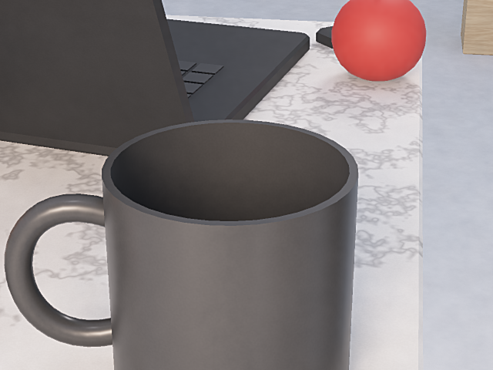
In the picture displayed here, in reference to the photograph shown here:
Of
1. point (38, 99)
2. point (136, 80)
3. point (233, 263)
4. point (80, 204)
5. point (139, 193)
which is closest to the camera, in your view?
point (233, 263)

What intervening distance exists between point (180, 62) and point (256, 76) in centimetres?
5.6

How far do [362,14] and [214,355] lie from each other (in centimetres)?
37.3

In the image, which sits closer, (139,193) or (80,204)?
(80,204)

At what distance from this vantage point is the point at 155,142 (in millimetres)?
388

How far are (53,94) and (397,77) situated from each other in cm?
23.9

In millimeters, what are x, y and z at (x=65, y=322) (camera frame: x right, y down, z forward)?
(-66, 50, 382)

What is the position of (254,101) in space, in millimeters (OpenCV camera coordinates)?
(5, -51, 646)

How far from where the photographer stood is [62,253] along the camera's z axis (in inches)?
19.05

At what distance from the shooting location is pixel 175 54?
0.514 meters

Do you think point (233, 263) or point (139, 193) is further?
point (139, 193)

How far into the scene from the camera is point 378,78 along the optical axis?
681 mm

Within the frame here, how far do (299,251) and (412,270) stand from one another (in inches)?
5.93

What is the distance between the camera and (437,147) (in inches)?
97.29

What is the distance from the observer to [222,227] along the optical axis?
1.054 feet

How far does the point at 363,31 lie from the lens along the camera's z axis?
0.663m

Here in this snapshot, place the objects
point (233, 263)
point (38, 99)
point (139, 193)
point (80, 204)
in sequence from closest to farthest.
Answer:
1. point (233, 263)
2. point (80, 204)
3. point (139, 193)
4. point (38, 99)

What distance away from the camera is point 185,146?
0.397 m

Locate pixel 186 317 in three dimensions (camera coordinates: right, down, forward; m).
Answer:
(-0.019, 0.043, 0.337)

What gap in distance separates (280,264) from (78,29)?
8.89 inches

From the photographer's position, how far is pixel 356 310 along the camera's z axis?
440mm

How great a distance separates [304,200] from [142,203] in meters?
0.061
